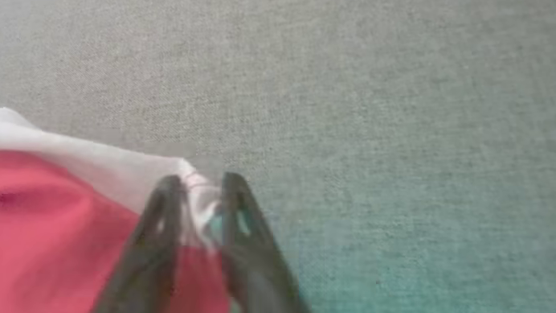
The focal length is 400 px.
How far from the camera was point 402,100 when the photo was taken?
6.00 inches

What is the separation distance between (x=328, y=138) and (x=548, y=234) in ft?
0.226

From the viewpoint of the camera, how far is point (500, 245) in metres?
0.128

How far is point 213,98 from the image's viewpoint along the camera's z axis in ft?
0.556

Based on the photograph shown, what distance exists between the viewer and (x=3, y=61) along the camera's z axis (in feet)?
0.734

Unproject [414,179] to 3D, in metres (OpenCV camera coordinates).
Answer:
(0.043, 0.007, 0.140)

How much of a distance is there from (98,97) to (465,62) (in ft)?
0.518

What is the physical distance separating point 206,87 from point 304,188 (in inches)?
2.55

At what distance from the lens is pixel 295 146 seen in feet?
0.500

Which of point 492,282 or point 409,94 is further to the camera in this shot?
point 409,94

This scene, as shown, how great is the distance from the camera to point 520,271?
0.124 metres

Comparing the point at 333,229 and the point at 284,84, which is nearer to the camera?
the point at 333,229

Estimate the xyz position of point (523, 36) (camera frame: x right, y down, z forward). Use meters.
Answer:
(0.085, -0.042, 0.156)

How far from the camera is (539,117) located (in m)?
0.142

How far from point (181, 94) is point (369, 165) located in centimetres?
8.5

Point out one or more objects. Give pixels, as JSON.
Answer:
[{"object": "white hem", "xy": [67, 151]}]

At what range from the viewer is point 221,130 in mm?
162

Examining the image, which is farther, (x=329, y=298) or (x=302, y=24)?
(x=302, y=24)
